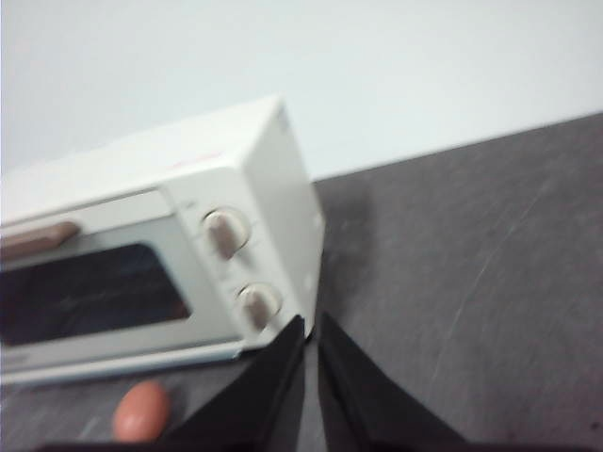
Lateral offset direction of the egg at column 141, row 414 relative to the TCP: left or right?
Left
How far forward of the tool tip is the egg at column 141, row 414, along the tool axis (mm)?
About 169 millimetres
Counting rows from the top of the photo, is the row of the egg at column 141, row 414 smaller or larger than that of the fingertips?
Larger
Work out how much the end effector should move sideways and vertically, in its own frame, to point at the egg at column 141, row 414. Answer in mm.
Left by 139 millimetres, down by 203 millimetres
